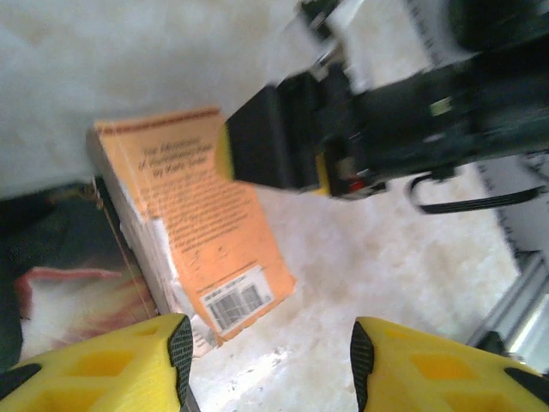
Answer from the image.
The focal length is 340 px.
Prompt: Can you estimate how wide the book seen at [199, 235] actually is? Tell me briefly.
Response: The span of the book seen at [199, 235] from edge to edge is 10.6 cm.

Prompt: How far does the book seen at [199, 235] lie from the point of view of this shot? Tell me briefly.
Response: Measured from the camera, the book seen at [199, 235] is 25.2 cm away.

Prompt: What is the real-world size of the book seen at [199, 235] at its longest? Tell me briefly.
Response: At full length, the book seen at [199, 235] measures close to 17.1 cm.

